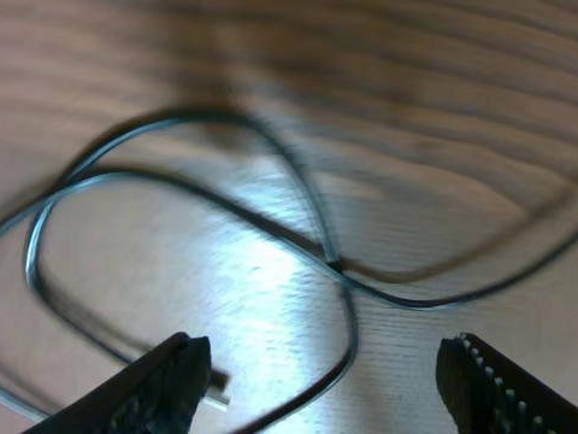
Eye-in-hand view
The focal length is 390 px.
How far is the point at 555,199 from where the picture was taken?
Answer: approx. 15.0 centimetres
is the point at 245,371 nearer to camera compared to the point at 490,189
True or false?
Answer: false
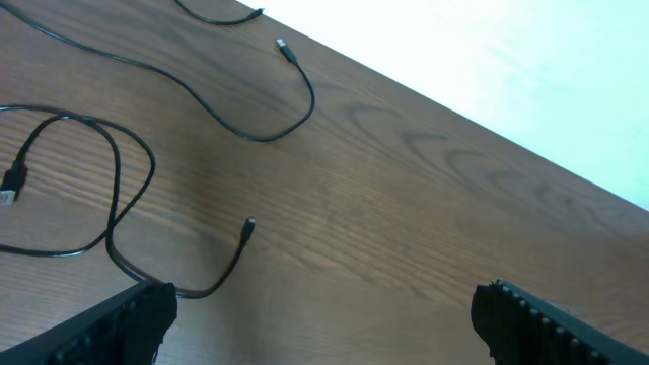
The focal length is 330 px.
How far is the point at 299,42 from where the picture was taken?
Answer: approx. 52.5 centimetres
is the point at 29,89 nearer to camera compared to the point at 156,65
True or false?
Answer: true
